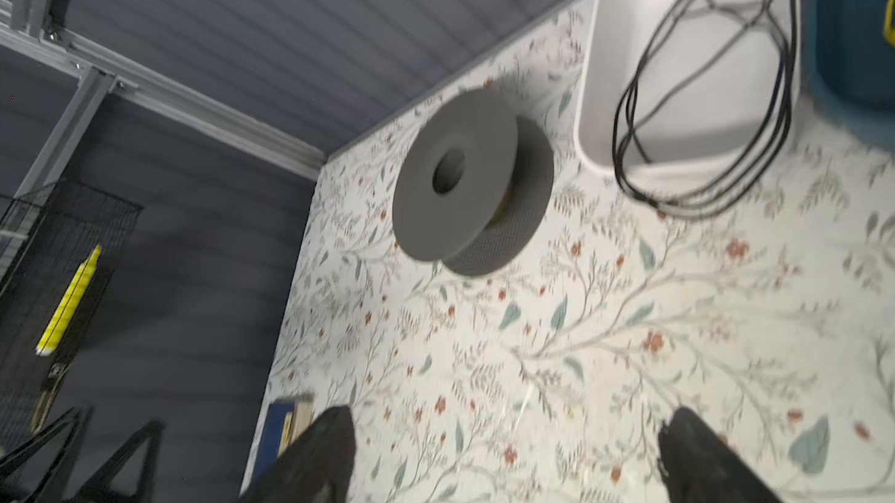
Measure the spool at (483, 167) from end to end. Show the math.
Real span ≈ 16.1 cm
Edge pixels: (437, 261), (511, 112)
Apparent span = √((511 - 437)² + (261 - 112)²) = 166 px
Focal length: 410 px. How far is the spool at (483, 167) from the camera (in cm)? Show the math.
Distance = focal length × real span / apparent span = 410 × 16.1 / 166 = 39.8 cm
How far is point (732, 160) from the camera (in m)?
0.261
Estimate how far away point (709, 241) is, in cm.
31.7
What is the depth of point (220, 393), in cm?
71.0
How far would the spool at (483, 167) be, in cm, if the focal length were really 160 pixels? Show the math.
Distance = focal length × real span / apparent span = 160 × 16.1 / 166 = 15.5 cm
